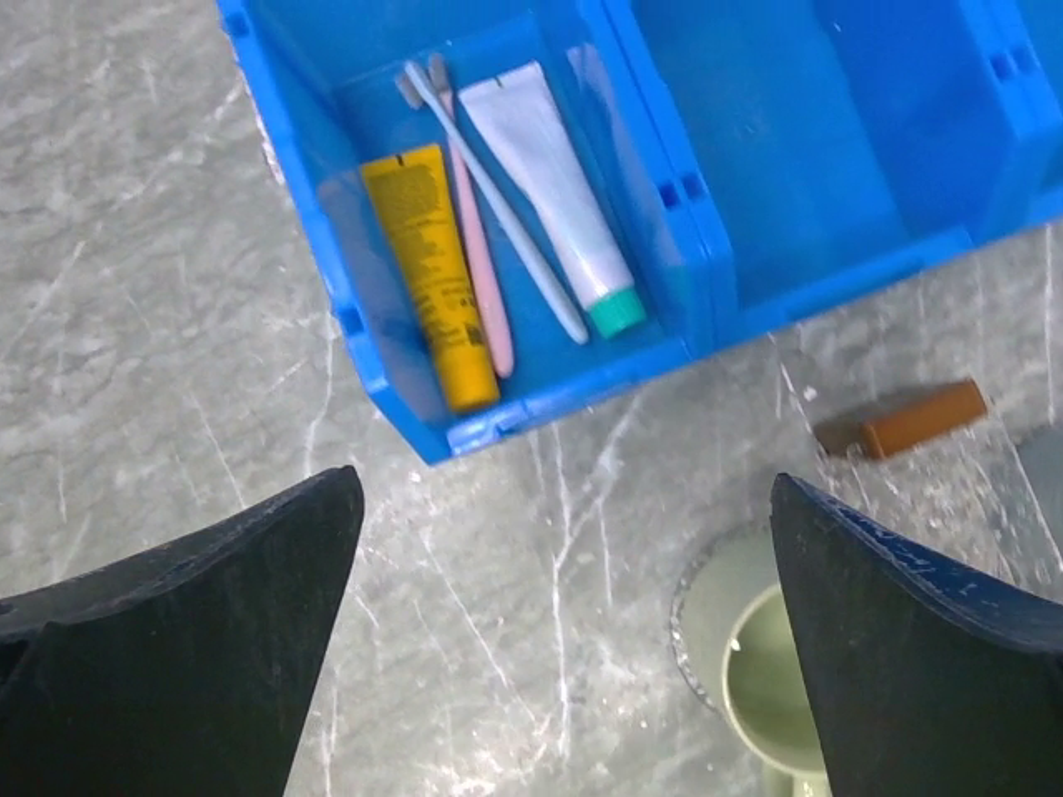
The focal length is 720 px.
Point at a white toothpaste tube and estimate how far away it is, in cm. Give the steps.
Pixel: (509, 103)
Opposite edges: (498, 79), (611, 336)
Apparent span = √((611 - 498)² + (336 - 79)²) = 281 px
True span ≈ 15.9 cm
Distance from the camera = focal length × true span / apparent span = 720 × 15.9 / 281 = 40.7 cm
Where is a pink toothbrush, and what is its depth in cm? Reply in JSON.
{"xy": [474, 239], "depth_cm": 39.7}
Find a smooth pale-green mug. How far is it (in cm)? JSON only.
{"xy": [733, 621], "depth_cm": 31.8}
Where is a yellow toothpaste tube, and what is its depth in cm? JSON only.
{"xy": [406, 178], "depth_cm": 39.7}
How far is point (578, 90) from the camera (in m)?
0.367
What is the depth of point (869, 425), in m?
0.331
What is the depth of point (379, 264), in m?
0.356
